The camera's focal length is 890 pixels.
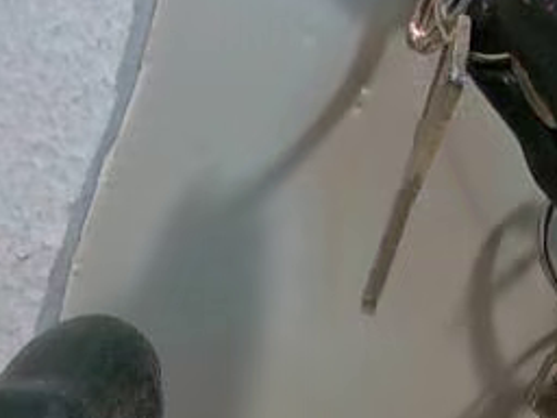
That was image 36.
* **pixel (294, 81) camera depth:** 17.5 cm
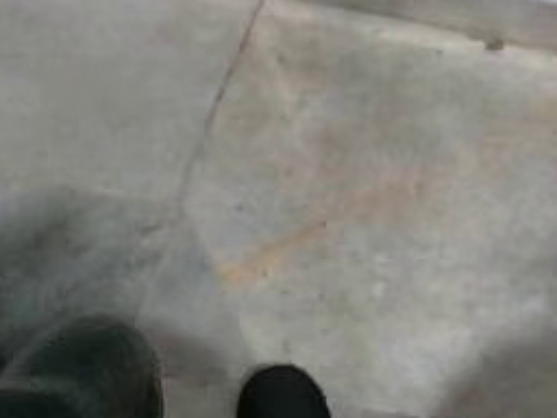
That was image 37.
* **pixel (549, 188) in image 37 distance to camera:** 65.4 cm
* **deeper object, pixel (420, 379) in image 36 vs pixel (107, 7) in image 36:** pixel (420, 379) in image 36
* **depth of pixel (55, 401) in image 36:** 7.5 cm
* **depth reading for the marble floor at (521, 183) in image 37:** 65.4 cm
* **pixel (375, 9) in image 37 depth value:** 66.2 cm
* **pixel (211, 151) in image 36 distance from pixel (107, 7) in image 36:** 3.2 cm
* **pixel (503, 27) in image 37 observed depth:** 64.5 cm
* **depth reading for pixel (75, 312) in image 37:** 64.1 cm
